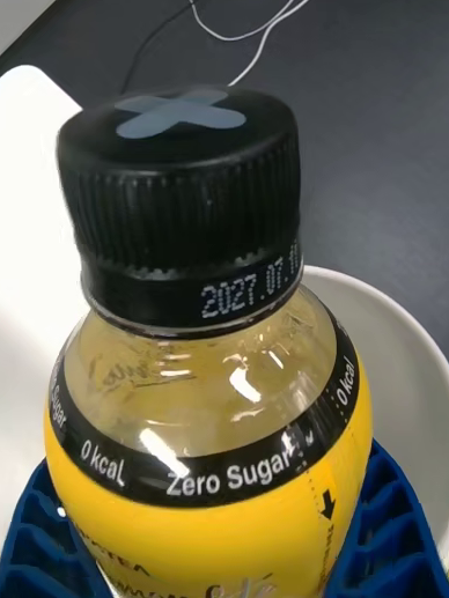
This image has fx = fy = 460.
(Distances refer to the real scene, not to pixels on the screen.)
**Give me the direct distance from the point at (372, 216) to the point at (238, 75). No need to be exact.**
0.6 m

**Looking at this photo, what's the depth of the point at (366, 253)? No need to be exact.**
1.2 m

**Let me know the depth of the point at (281, 14). No need to be exact.**
1.4 m

**does the point at (46, 142) sit closer to the lens than the point at (238, 75) does
Reply YES or NO.**
YES

**From the camera's point of view, is the point at (372, 216) or the point at (104, 41) farther away?**
the point at (104, 41)

**What is the direct line distance between the point at (366, 253) and the point at (46, 142)? No need to be exact.**
0.9 m

